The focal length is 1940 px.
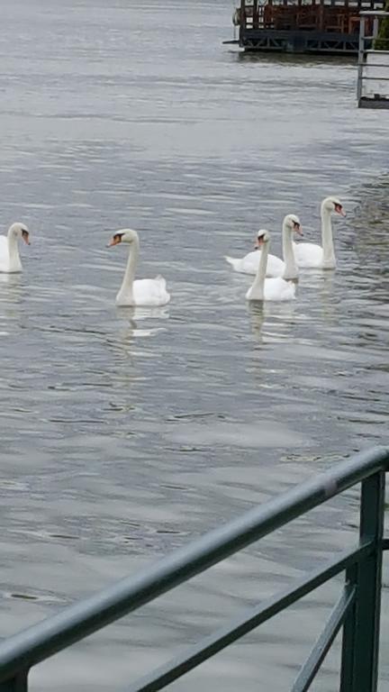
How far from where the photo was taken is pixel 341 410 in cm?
1266

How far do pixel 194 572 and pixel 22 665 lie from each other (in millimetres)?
428

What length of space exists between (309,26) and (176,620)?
70213 mm

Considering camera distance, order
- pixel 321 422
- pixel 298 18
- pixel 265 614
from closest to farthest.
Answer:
pixel 265 614 → pixel 321 422 → pixel 298 18

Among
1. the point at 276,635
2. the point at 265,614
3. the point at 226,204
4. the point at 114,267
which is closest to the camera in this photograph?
the point at 265,614

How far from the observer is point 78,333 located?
50.9 feet

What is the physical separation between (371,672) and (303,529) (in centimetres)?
579

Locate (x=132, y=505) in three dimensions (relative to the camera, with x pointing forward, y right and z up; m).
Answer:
(9.95, -0.32, -0.81)

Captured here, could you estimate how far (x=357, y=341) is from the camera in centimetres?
1552

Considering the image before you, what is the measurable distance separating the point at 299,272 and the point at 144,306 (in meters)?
3.34

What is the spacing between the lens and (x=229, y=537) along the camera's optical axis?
9.60 ft

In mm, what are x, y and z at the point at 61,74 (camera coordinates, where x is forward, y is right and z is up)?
(61312, -4198, 8580)

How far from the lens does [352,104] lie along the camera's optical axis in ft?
156

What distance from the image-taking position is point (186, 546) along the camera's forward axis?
282 cm

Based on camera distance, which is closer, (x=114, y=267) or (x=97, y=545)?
(x=97, y=545)

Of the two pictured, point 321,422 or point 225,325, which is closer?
point 321,422

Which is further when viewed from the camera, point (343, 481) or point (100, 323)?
point (100, 323)

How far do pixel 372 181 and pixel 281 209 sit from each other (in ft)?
13.2

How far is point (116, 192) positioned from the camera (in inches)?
1040

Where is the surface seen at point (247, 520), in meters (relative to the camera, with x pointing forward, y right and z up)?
(3.00, 0.08, -0.27)

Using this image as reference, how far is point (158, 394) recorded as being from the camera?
1309 centimetres

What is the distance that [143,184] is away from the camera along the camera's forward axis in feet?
90.3

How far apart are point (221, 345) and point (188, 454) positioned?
400cm
